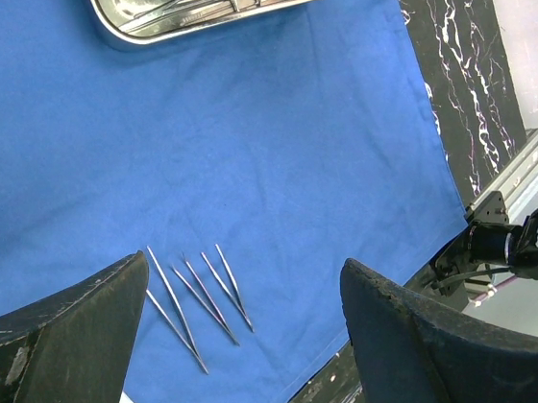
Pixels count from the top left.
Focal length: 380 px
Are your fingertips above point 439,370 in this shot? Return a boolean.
true
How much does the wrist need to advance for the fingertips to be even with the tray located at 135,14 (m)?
0.245 metres
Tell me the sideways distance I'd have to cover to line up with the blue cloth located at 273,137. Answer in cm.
right by 2.8 centimetres
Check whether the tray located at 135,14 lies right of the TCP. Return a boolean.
false
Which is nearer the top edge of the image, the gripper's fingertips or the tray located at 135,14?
the tray located at 135,14
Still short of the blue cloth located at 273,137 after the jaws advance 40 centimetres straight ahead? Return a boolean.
false
